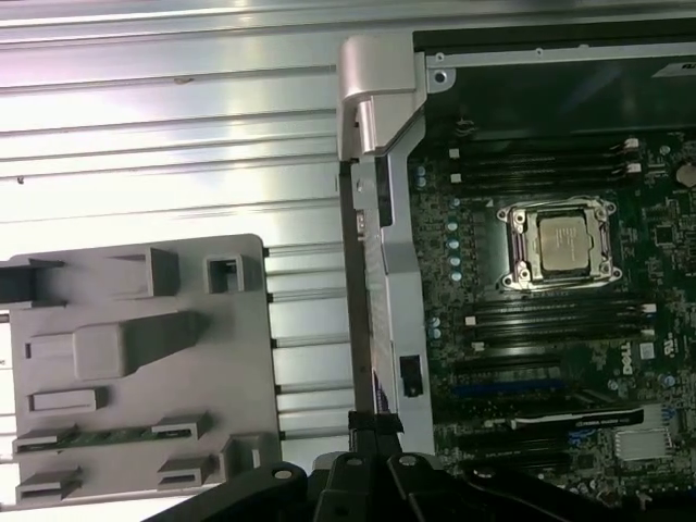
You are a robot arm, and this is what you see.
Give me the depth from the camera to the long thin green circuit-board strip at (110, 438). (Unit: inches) Roughly 13.5 inches.
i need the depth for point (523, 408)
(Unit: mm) Roughly 302 millimetres.
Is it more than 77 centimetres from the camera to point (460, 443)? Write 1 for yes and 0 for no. 0
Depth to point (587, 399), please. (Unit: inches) Roughly 12.0 inches.
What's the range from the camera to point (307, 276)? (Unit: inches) Roughly 14.7 inches.
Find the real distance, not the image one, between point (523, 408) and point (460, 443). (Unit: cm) Roughly 7.4 centimetres.
